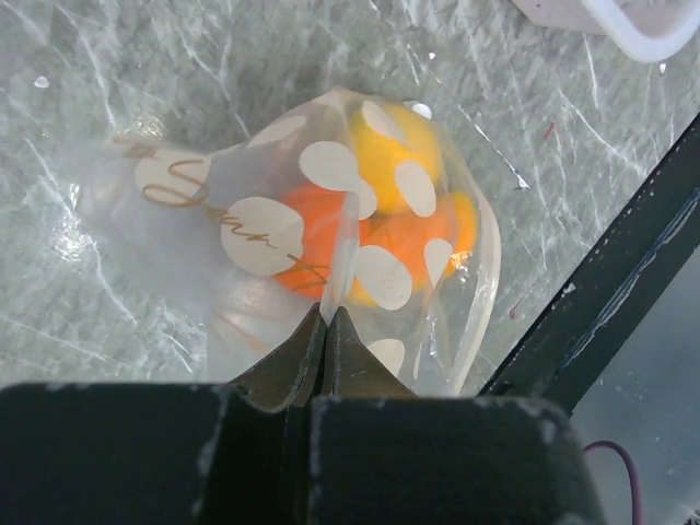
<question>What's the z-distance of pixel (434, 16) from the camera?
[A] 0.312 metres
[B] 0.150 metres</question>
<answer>[A]</answer>
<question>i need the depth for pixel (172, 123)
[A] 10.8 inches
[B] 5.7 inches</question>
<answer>[A]</answer>
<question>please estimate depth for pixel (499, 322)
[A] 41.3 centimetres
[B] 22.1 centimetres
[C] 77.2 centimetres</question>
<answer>[A]</answer>
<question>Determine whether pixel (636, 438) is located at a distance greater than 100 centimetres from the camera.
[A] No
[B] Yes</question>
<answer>[A]</answer>
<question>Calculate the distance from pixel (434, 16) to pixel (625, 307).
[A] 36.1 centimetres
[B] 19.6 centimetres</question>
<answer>[A]</answer>
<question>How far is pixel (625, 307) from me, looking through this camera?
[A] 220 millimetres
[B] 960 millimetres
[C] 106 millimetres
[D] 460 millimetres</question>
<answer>[D]</answer>
